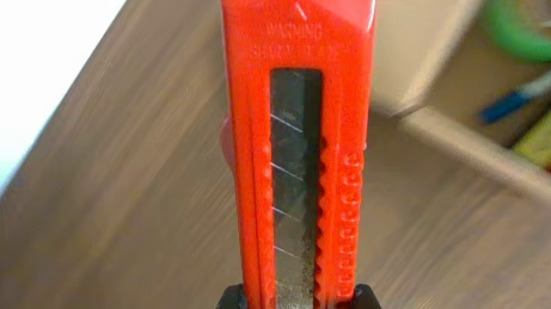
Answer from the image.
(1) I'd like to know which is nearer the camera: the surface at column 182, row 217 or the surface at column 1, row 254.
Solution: surface at column 182, row 217
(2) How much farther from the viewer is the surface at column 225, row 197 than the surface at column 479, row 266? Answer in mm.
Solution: 74
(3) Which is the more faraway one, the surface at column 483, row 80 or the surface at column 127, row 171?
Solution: surface at column 127, row 171
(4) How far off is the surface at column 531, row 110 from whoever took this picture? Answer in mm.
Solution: 312
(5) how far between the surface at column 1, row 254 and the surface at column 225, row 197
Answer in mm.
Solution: 307
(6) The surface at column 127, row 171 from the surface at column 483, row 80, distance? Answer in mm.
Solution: 369
